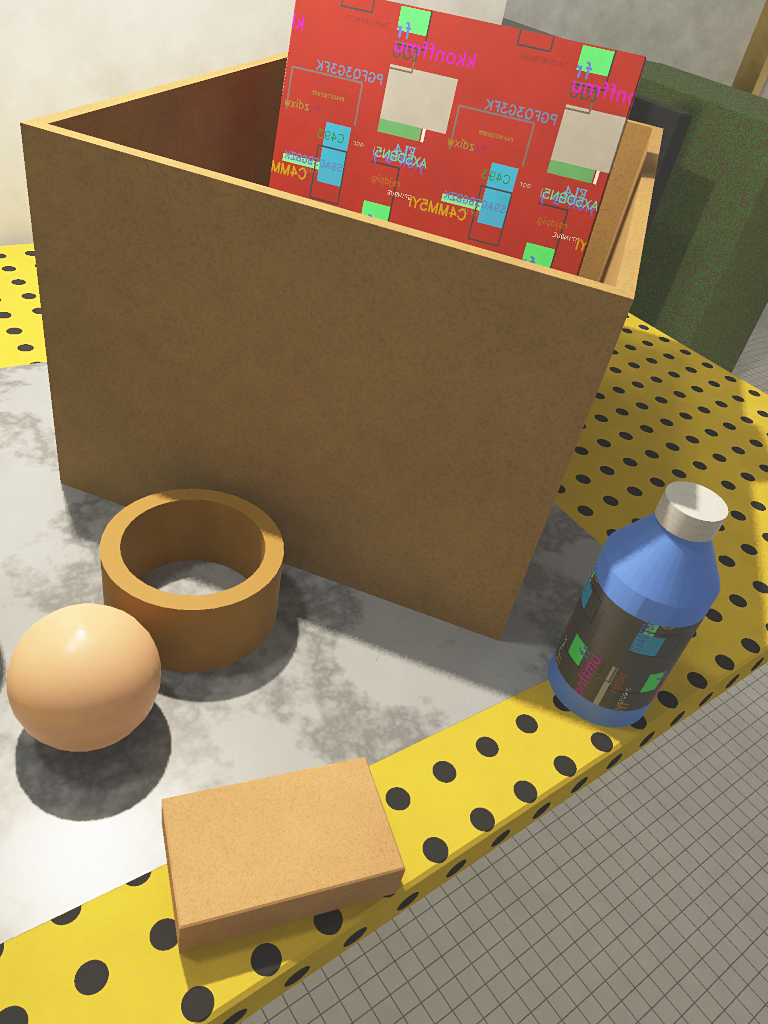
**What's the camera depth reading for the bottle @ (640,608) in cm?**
38.0 cm or so.

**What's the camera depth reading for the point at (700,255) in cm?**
229.2 cm or so.

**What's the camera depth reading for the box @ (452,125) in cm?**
50.6 cm or so.

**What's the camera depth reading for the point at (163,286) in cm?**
40.2 cm or so.

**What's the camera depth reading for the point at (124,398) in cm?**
45.3 cm or so.

